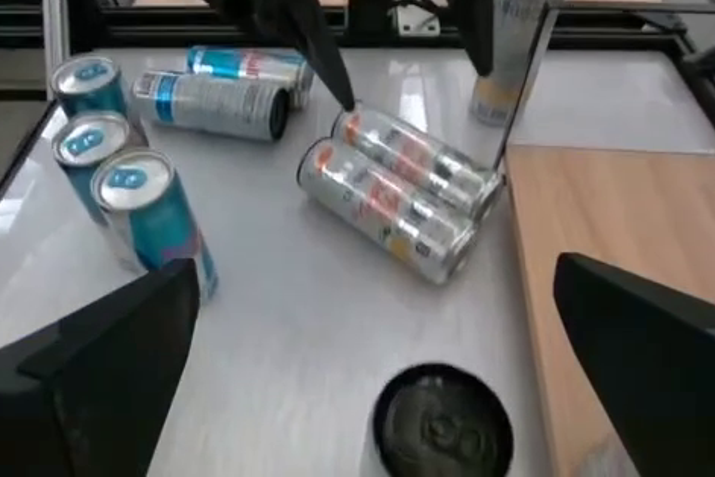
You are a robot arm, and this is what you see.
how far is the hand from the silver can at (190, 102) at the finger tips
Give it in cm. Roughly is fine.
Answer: 42
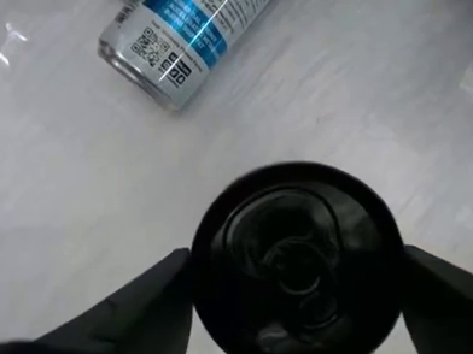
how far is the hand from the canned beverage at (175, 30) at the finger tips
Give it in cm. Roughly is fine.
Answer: 15
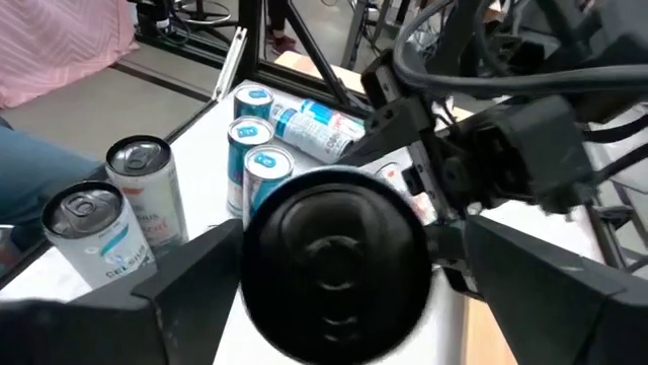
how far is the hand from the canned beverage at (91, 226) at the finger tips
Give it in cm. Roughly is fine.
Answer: 22
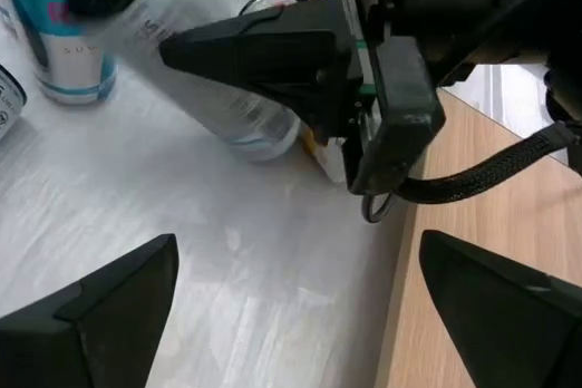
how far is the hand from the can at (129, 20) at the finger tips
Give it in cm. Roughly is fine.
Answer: 12
